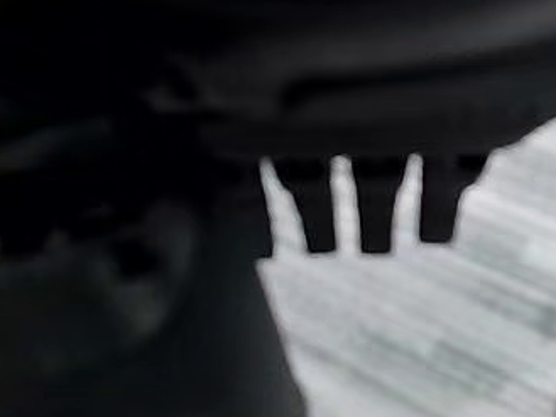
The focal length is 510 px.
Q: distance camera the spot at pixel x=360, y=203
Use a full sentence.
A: The spot at pixel x=360, y=203 lies at roughly 4.7 in from the camera.
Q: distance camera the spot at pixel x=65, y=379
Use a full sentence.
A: The spot at pixel x=65, y=379 lies at roughly 2.8 in from the camera.
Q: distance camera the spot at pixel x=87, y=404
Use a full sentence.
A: The spot at pixel x=87, y=404 lies at roughly 2.8 in from the camera.
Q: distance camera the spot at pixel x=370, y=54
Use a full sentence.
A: The spot at pixel x=370, y=54 lies at roughly 2.2 in from the camera.
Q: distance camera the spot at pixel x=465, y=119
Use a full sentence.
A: The spot at pixel x=465, y=119 lies at roughly 2.5 in from the camera.
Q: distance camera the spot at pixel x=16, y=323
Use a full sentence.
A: The spot at pixel x=16, y=323 lies at roughly 2.7 in from the camera.
